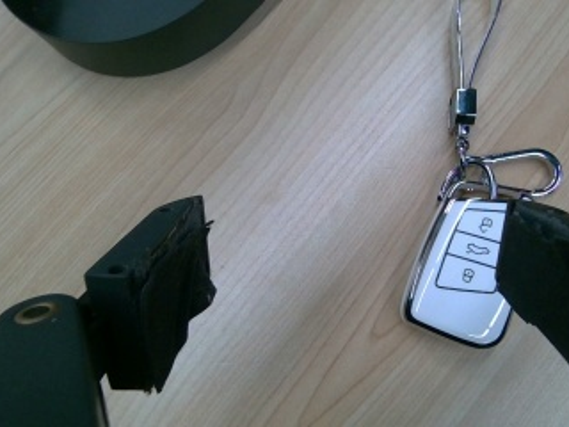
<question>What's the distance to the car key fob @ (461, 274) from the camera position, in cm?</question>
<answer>About 14.8 centimetres</answer>
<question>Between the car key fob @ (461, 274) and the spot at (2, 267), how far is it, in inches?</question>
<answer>About 8.7 inches</answer>
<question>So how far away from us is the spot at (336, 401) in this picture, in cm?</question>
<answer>About 16.1 centimetres</answer>
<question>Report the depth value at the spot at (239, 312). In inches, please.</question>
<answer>About 7.0 inches</answer>
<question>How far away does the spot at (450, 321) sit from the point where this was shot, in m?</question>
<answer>About 0.145 metres</answer>
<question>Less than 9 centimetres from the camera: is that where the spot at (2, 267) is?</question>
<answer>No</answer>
